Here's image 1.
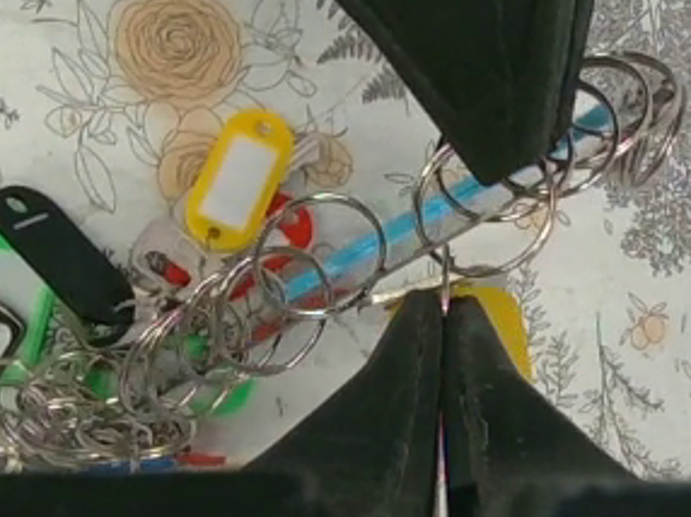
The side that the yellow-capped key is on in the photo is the left.
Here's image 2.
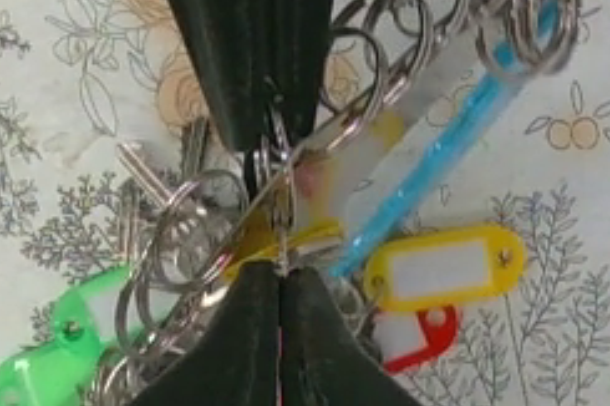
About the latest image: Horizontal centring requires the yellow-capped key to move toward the left.
